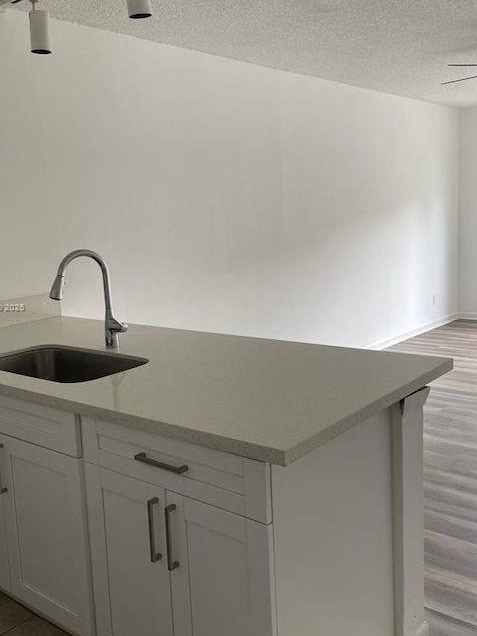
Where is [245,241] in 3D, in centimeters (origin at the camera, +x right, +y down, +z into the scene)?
(4, -50, 425)

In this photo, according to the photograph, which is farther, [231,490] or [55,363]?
[55,363]

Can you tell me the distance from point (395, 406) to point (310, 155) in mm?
3346

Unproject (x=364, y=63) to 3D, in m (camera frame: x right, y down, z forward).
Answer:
(0.87, -1.75, 4.52)

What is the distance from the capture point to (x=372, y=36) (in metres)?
3.79

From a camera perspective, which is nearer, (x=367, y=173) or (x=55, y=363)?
(x=55, y=363)

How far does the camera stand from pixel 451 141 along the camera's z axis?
719 cm

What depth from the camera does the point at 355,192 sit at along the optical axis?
5439 millimetres

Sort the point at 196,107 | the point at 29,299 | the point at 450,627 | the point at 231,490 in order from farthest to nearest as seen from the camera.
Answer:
the point at 196,107 > the point at 29,299 > the point at 450,627 > the point at 231,490

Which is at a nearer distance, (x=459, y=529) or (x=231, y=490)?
(x=231, y=490)

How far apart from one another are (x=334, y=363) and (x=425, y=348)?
4.32 m

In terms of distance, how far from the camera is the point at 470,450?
3545 millimetres

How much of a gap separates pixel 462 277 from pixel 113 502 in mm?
6656

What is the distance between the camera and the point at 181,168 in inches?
147

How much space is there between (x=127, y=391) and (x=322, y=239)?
350 centimetres

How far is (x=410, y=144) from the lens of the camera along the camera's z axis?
20.7 feet

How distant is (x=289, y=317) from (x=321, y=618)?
3219 millimetres

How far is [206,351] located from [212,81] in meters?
2.29

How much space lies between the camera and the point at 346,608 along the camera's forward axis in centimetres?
166

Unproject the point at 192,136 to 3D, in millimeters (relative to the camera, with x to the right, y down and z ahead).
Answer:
(-268, -1057, 3789)

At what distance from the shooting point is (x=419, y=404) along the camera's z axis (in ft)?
6.13

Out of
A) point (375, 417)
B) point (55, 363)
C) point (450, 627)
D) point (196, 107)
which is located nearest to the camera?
point (375, 417)

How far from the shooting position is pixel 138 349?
2.32 m
